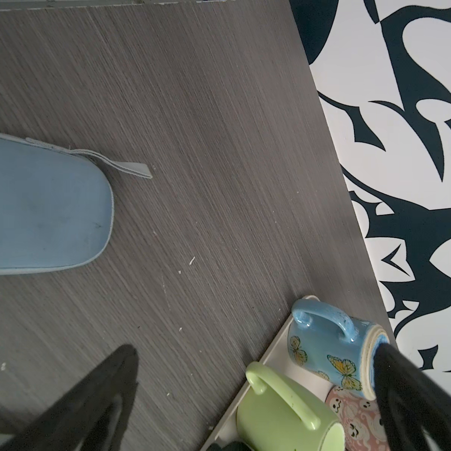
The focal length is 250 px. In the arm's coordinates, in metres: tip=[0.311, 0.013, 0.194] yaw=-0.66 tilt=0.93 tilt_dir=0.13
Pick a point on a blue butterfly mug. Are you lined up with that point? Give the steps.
Blue butterfly mug: at (334, 342)
Spot straight below the gripper: (109, 298)
Error right in the picture ≈ 0.244 m
Error up in the picture ≈ -0.069 m
Picture right, in the arm's axes = (cos(yaw), sin(yaw)) = (cos(-0.66), sin(-0.66)) = (0.790, -0.613)
Picture up, in the arm's axes = (-sin(yaw), cos(yaw)) = (0.613, 0.790)
Move = error right × picture right + error up × picture up = 0.244 × (0.790, -0.613) + (-0.069) × (0.613, 0.790) = (0.150, -0.204) m
Target = tip + move = (0.311, 0.013) + (0.150, -0.204) = (0.461, -0.191) m
Length of the move = √(0.150² + (-0.204)²) = 0.253 m
Lined up (within 0.02 m)? 0.253 ≥ 0.02, so no
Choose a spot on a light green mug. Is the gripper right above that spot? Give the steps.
Light green mug: at (284, 420)
Spot straight below the gripper: (109, 298)
Error right in the picture ≈ 0.158 m
Error up in the picture ≈ -0.127 m
Picture right, in the arm's axes = (cos(yaw), sin(yaw)) = (cos(-0.66), sin(-0.66)) = (0.790, -0.613)
Picture up, in the arm's axes = (-sin(yaw), cos(yaw)) = (0.613, 0.790)
Move = error right × picture right + error up × picture up = 0.158 × (0.790, -0.613) + (-0.127) × (0.613, 0.790) = (0.047, -0.197) m
Target = tip + move = (0.311, 0.013) + (0.047, -0.197) = (0.358, -0.184) m
Length of the move = √(0.047² + (-0.197)²) = 0.203 m
Lined up (within 0.02 m)? 0.203 ≥ 0.02, so no
